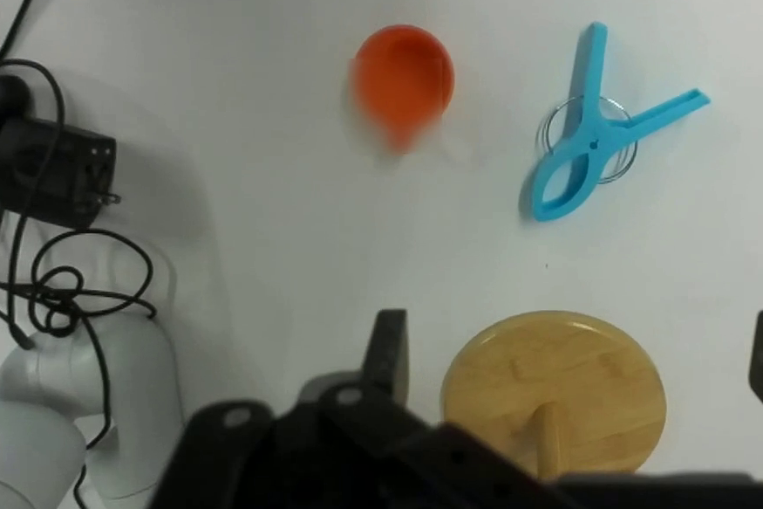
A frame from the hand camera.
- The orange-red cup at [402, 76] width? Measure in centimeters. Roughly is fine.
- 6 centimeters
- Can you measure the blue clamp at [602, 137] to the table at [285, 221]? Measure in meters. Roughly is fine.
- 0.22 meters
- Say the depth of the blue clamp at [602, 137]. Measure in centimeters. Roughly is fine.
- 38 centimeters
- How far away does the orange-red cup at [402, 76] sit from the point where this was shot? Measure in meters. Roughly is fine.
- 0.36 meters
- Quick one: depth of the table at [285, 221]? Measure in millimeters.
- 443 millimeters
